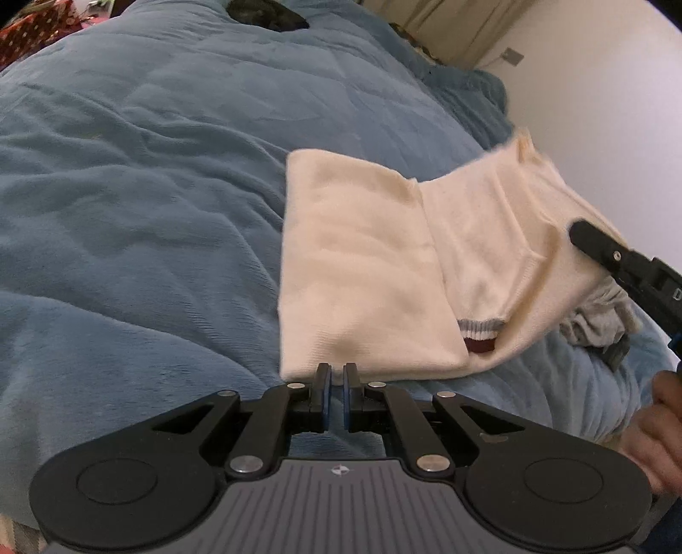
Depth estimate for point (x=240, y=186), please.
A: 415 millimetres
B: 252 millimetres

B

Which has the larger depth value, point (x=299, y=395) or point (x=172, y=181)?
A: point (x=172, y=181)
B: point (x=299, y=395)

A

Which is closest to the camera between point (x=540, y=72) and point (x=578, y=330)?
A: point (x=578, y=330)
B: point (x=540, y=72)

A

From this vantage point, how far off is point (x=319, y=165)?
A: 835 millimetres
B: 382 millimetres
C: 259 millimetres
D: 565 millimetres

C

